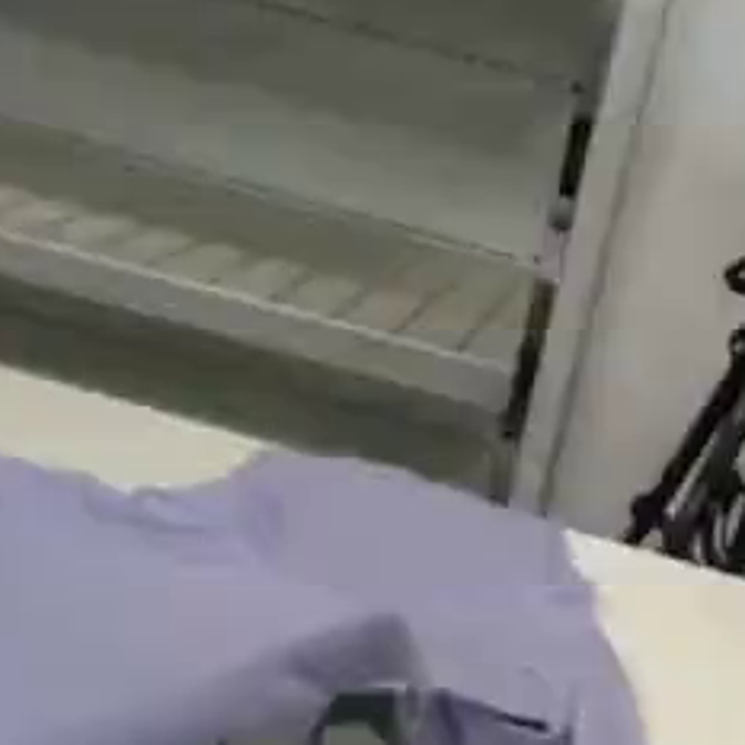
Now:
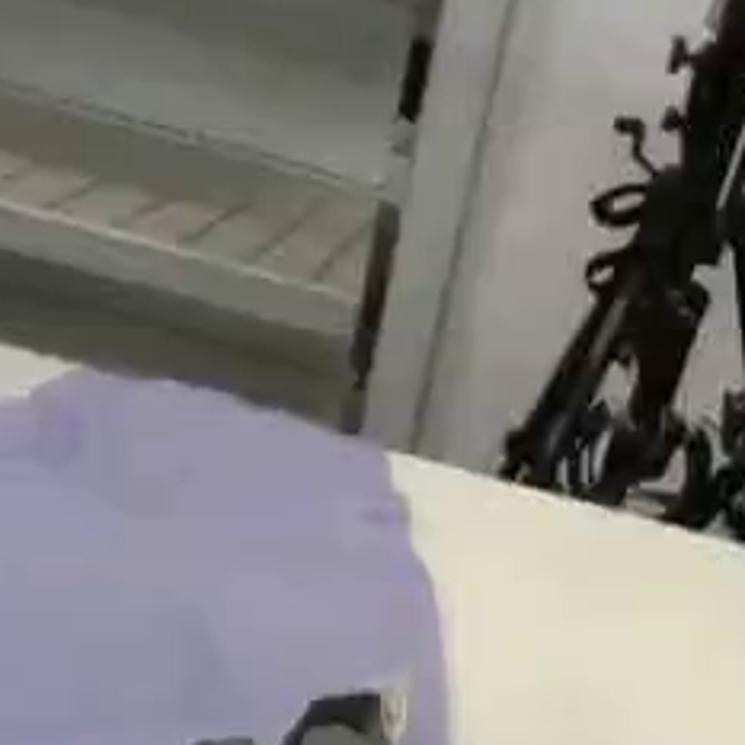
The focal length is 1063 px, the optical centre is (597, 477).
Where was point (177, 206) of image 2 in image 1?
[328, 278]
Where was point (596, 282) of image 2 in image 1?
[737, 353]
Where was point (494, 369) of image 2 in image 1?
[623, 435]
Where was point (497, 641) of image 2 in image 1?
[690, 727]
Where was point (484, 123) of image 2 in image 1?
[619, 195]
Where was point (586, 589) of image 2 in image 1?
out of view
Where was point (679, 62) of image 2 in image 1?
out of view
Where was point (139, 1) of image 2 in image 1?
[293, 85]
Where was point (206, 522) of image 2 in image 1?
[401, 601]
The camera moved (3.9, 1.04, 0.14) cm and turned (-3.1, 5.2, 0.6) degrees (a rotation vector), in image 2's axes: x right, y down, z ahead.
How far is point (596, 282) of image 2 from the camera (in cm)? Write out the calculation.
In image 1: (737, 353)
Lens distortion: small
With the camera's turn undone = (737, 353) rotated by (3.1, -5.2, -0.6) degrees = (639, 294)
Disparity in x = 639 - 596 = 43 px
Pixels from centre = 639 - 597 = 42 px
Depth = (focal length × move right - pixels from centre × move ahead) / disparity = (1063 × 3.9 - 42 × 0.14) / 43 = (4145.7 - 5.88) / 43 = 4139.82 / 43 = 96.3 cm
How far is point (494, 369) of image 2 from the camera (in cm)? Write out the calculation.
In image 1: (623, 435)
Lens distortion: small
With the camera's turn undone = (623, 435) rotated by (3.1, -5.2, -0.6) degrees = (526, 377)
Disparity in x = 526 - 494 = 32 px
Pixels from centre = 526 - 597 = -71 px
Depth = (focal length × move right - pixels from centre × move ahead) / disparity = (1063 × 3.9 - (-71) × 0.14) / 32 = (4145.7 - (-9.94)) / 32 = 4155.64 / 32 = 129.9 cm
